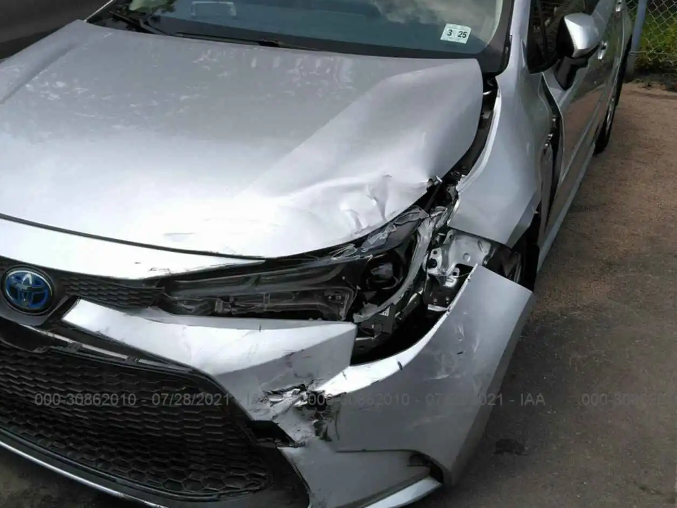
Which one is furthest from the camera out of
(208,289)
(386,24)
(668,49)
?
(668,49)

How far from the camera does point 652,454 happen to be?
9.66ft

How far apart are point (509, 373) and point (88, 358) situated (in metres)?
1.70

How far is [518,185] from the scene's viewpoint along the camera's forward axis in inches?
107

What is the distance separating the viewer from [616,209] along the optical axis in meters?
4.78

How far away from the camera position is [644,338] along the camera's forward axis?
3586 millimetres

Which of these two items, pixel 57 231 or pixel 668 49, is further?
pixel 668 49

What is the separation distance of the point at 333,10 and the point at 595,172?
2.57 meters

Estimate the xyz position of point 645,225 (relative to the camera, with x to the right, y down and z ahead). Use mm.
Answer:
(1609, -152, 4604)

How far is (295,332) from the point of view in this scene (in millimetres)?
2118

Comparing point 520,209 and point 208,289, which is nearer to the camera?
point 208,289

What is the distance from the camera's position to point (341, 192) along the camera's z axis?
90.9 inches

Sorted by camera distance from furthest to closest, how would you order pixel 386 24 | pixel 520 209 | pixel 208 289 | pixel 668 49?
pixel 668 49 → pixel 386 24 → pixel 520 209 → pixel 208 289

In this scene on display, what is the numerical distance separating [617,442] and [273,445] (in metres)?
1.36

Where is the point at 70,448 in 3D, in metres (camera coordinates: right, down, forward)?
(-0.75, 0.54, 2.40)

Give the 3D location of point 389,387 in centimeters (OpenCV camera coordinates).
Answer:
(13, 33, 219)

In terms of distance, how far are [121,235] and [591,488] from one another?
1.65 m

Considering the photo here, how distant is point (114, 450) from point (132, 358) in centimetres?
38

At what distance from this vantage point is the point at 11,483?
262 centimetres

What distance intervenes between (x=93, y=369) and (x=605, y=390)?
192 cm

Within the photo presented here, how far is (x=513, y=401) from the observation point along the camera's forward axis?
3.14 metres

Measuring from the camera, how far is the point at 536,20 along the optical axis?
329cm

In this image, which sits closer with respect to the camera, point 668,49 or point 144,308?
point 144,308
